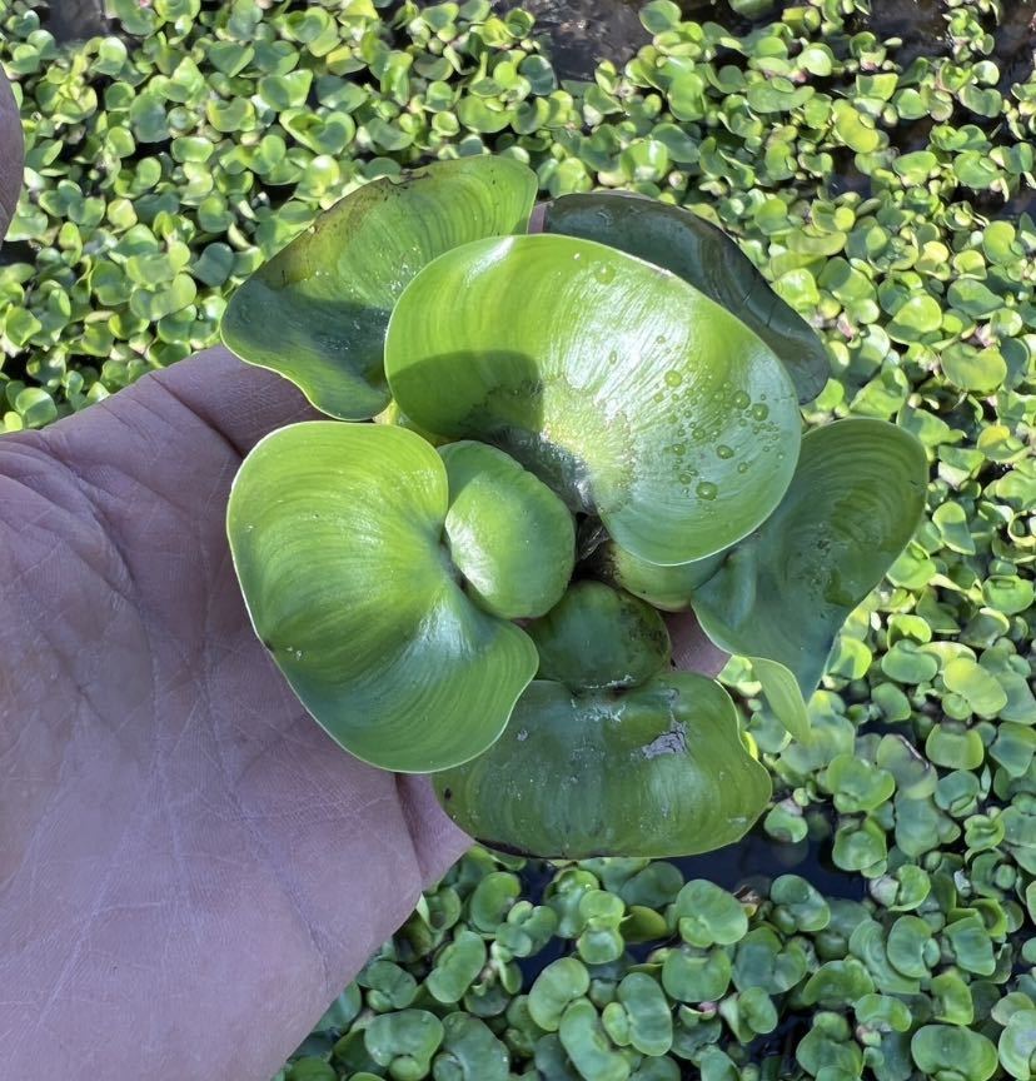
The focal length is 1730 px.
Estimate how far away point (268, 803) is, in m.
0.282
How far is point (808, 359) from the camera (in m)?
0.280
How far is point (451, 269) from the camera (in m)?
0.250
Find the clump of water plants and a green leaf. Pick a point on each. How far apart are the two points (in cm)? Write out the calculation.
Clump of water plants: pixel (548, 502), depth ≈ 26.0 cm
Green leaf: pixel (599, 385), depth ≈ 25.1 cm
Offset in the image plane ≈ 1.8 cm
Depth offset = 26.0 - 25.1 = 0.9 cm
Straight-line distance = √(offset in the image plane² + depth offset²) = √(1.8² + 0.9²) = 2.0 cm
